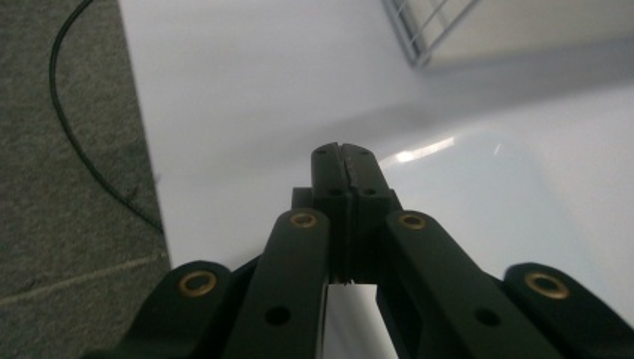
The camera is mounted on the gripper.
the point at (450, 117) camera range (inches): 9
the point at (322, 38) camera range (inches): 8
the point at (106, 341) camera range (inches): 27
the point at (56, 106) camera range (inches): 30
the point at (495, 38) camera range (inches): 9
